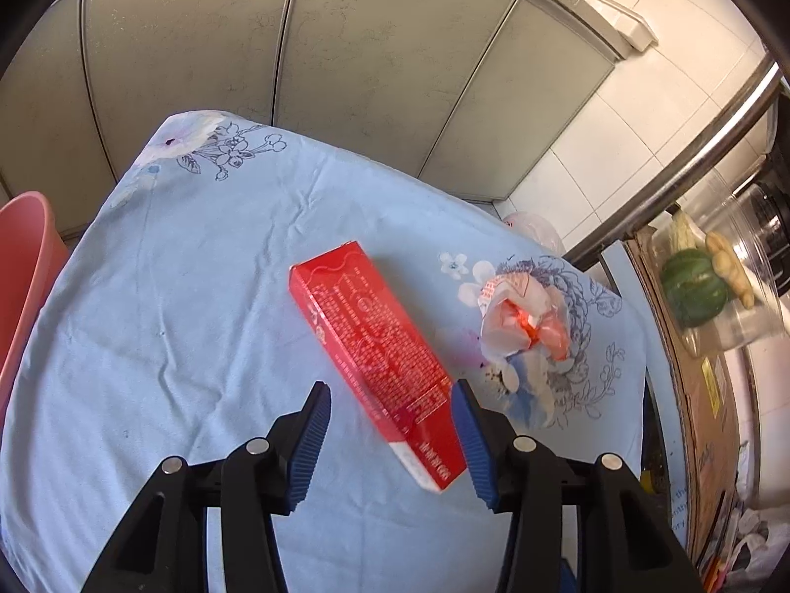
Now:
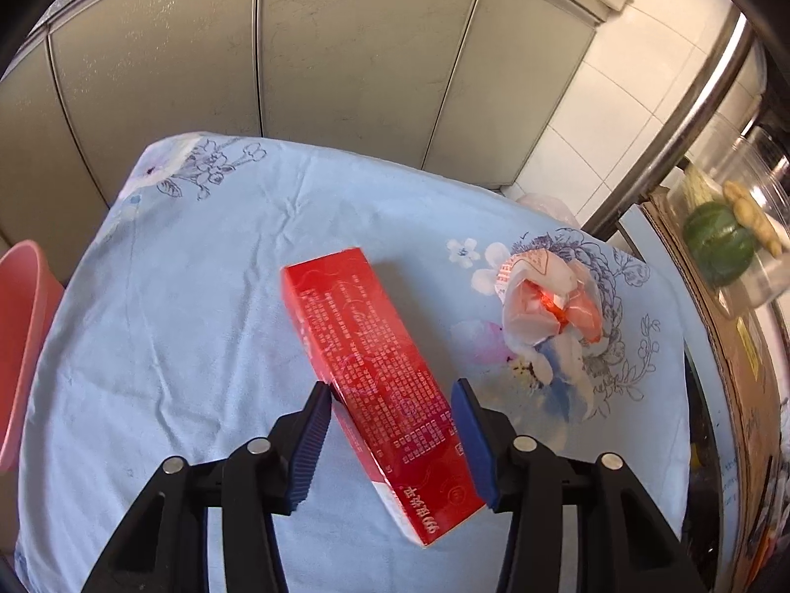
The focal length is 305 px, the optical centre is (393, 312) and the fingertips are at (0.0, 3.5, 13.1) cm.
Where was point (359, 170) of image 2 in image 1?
[371, 176]
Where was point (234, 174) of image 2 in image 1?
[254, 161]
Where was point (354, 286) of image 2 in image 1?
[357, 277]
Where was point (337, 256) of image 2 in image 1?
[342, 250]
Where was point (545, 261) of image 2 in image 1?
[525, 285]
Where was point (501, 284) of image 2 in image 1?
[484, 298]
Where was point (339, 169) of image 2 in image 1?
[352, 172]
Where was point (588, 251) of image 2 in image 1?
[566, 279]
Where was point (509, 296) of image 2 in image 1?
[490, 310]
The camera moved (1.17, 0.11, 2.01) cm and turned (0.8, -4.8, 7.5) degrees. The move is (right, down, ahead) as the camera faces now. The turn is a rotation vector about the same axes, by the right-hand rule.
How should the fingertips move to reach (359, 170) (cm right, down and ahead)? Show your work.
Same point in image 1: (371, 176)
Lens distortion: small
Corrected for the turn = (371, 176) rotated by (-0.8, 4.8, -7.5) degrees = (379, 184)
Parallax in x = 379 − 359 = 20 px
Pixels from centre = 379 − 393 = -14 px
Depth = (focal length × move right − pixels from centre × move ahead) ÷ parallax = (305 × 1.17 − (-14) × 2.01) ÷ 20 = (356.85 − (-28.14)) ÷ 20 = 384.99 ÷ 20 = 19.2 cm
Right of the camera ≈ -2.3 cm
Down from the camera ≈ -9.7 cm
From the fingertips = (right, down, depth) − fingertips = (-2.3, -9.7, 19.2) − (0.0, 3.5, 13.1) = (-2.3, -13.2, 6.1) cm
Between the fingers? no
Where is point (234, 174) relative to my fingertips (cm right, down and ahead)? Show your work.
Same point in image 1: (254, 161)
Lens distortion: significant, but it mostly cancels in the depth
Corrected for the turn = (254, 161) rotated by (-0.8, 4.8, -7.5) degrees = (267, 188)
Parallax in x = 267 − 234 = 33 px
Pixels from centre = 267 − 393 = -126 px
Depth = (focal length × move right − pixels from centre × move ahead) ÷ parallax = (305 × 1.17 − (-126) × 2.01) ÷ 33 = (356.85 − (-253.26)) ÷ 33 = 610.11 ÷ 33 = 18.5 cm
Right of the camera ≈ -11.6 cm
Down from the camera ≈ -10.0 cm
From the fingertips = (right, down, depth) − fingertips = (-11.6, -10.0, 18.5) − (0.0, 3.5, 13.1) = (-11.6, -13.5, 5.4) cm
Between the fingers? no
